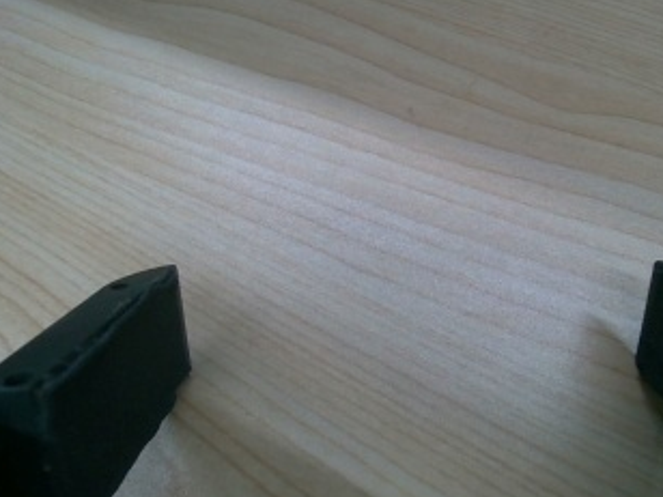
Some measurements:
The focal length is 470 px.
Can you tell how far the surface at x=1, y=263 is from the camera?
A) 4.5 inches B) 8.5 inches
A

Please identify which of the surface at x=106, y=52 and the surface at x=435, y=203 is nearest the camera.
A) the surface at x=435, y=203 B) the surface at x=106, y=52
A

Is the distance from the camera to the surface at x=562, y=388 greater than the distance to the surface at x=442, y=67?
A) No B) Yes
A

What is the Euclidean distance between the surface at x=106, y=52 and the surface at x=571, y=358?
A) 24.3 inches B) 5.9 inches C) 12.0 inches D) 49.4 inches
B

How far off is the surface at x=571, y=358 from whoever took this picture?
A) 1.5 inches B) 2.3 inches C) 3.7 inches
C

